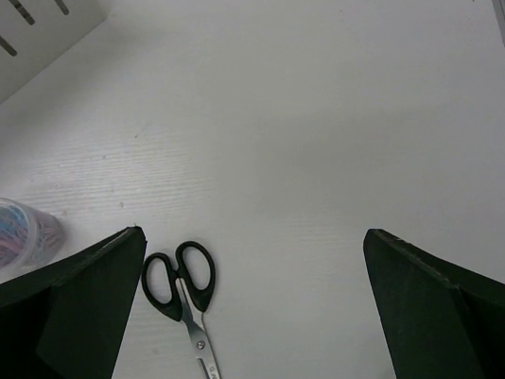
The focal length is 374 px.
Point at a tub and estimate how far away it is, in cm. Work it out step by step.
Location: (4, 234)
Edges: (9, 200), (9, 271)
Apparent size = 271 - 200 = 71 px
Physical size: about 5.7 cm
Distance from the camera = focal length * physical size / apparent size = 374 * 5.7 / 71 = 30.0 cm
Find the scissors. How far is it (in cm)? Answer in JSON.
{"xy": [185, 304], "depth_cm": 31.7}
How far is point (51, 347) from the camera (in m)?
0.084
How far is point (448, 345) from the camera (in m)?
0.084
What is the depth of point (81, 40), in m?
0.385
